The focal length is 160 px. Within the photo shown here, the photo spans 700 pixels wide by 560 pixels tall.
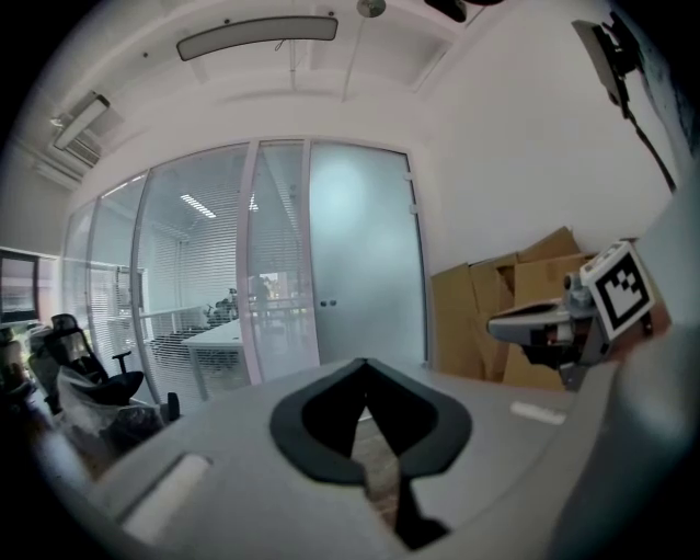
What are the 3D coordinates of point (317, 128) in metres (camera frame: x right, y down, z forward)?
(-0.280, -1.251, 1.066)

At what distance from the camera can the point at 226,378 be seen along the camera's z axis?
2.887 ft

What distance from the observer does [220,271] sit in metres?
0.91

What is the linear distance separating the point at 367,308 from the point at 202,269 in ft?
3.78

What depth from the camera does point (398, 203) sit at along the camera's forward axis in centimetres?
120.9

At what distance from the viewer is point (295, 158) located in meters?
1.04

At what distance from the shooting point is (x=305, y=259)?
1.04 m

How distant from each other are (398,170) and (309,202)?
0.82 m

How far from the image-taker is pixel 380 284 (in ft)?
3.77

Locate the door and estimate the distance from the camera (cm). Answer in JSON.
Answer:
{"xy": [362, 252], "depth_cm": 112.9}

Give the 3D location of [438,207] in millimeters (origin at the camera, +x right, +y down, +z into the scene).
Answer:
(772, -634, 1263)

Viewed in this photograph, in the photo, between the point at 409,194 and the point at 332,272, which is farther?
the point at 409,194

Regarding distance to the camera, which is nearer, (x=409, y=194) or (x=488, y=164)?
(x=488, y=164)

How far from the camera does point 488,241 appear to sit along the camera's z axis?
86.7 centimetres

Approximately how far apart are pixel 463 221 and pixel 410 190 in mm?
513

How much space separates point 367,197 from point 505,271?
3.281 ft

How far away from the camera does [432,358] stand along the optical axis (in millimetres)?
1169

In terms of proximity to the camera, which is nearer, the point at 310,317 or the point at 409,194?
the point at 310,317
